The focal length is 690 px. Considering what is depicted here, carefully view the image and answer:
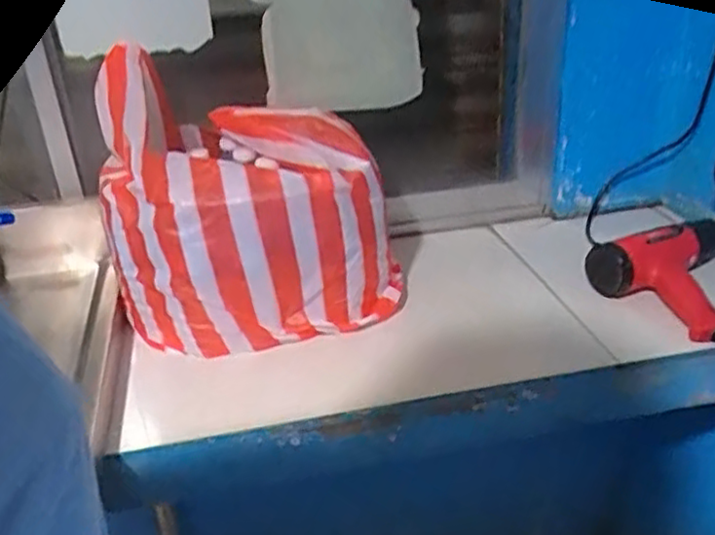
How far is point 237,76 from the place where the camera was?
1.02 meters

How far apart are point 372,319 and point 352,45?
45.4cm

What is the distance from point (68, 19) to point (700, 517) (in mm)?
1297

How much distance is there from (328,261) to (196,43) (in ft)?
1.27

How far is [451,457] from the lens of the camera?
90.9cm

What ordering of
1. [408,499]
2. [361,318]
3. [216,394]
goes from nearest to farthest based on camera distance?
[361,318], [408,499], [216,394]

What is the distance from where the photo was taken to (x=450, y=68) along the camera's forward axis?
1.42 metres

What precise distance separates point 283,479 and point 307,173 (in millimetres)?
392

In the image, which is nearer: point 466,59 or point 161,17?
point 161,17

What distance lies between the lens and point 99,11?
96.6cm

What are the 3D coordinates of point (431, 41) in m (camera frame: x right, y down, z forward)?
(0.159, -0.490, 1.502)

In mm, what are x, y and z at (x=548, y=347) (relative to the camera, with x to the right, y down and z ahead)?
(262, 110, 951)

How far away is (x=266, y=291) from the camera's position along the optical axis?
2.779ft

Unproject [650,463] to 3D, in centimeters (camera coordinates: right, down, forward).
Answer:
(53.8, 36.1, 127.6)

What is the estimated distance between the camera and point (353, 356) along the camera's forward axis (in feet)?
3.94

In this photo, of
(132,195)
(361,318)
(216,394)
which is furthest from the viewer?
(216,394)

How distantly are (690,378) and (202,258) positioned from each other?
614 mm

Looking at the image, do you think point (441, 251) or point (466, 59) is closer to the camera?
point (441, 251)

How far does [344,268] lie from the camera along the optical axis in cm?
88.6

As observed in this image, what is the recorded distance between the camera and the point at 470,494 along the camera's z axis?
106.0cm

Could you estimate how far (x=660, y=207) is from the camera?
1.21 meters

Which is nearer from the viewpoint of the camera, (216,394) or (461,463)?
(461,463)

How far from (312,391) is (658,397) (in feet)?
1.92
